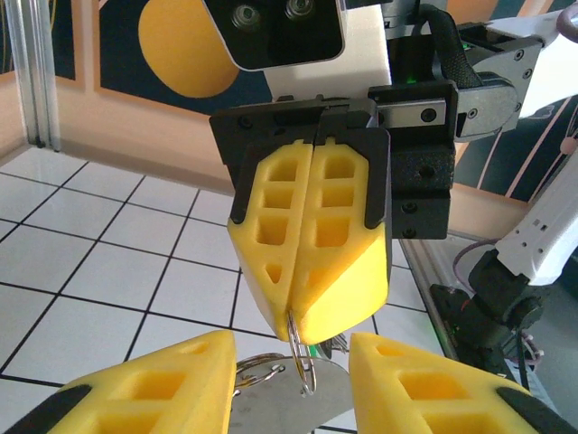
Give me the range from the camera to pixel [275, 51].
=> 0.125 m
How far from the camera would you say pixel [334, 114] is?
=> 0.134 m
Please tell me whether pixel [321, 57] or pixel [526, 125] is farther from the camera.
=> Pixel [526, 125]
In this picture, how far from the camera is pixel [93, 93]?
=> 0.650 m
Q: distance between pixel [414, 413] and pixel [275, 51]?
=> 0.116 m
